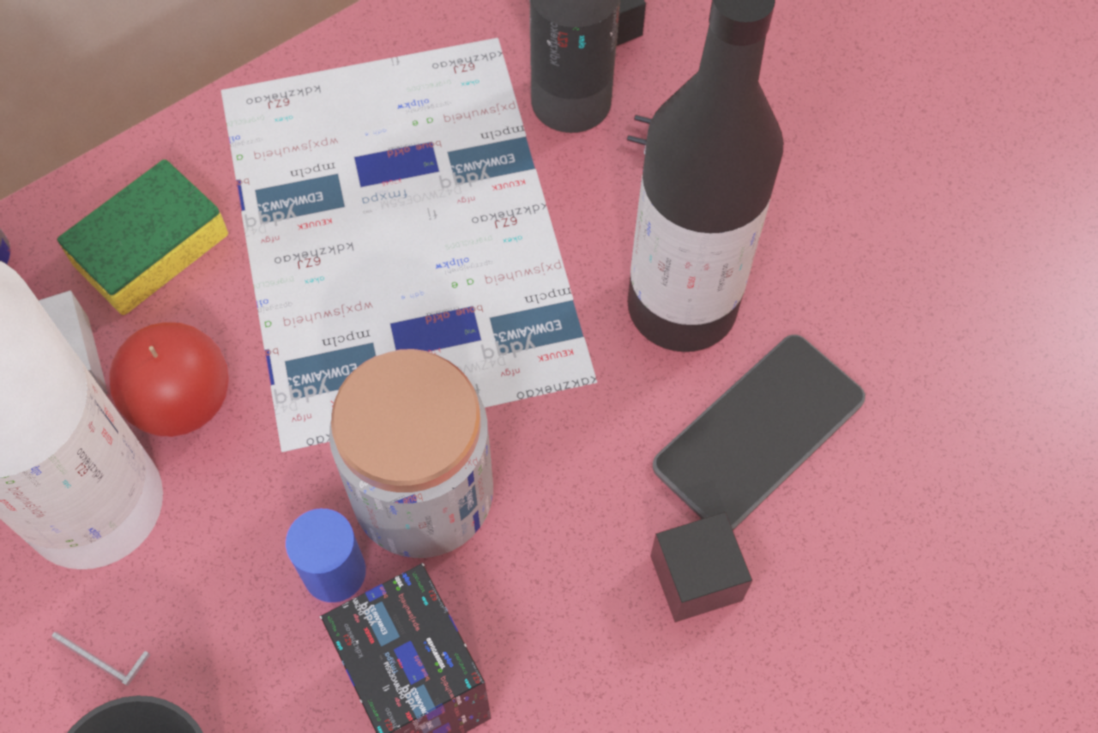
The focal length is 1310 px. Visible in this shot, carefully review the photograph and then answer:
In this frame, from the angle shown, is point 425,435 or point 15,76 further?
point 15,76

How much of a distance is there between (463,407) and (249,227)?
0.28 meters

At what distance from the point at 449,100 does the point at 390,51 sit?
0.213 feet

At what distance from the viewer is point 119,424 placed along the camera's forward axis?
752 mm

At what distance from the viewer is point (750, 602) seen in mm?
803

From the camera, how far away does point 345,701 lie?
77.5cm

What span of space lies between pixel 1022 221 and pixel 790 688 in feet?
1.24

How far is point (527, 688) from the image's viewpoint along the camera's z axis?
2.557 ft

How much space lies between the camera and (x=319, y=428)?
0.85 metres

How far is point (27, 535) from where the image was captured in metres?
0.76

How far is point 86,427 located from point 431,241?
0.980 feet

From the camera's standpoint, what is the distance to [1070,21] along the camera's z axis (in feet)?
3.29

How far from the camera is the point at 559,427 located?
2.800 feet

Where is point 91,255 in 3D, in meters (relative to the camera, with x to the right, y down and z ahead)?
(-0.304, -0.074, 0.869)

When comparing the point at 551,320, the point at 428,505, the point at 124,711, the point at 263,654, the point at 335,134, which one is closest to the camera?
the point at 124,711

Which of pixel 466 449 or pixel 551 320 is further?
pixel 551 320

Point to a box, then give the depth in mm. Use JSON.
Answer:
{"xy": [408, 658], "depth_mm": 688}

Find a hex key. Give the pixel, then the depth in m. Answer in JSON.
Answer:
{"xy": [101, 663], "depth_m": 0.781}

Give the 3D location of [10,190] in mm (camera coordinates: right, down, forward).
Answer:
(-560, -183, 1363)
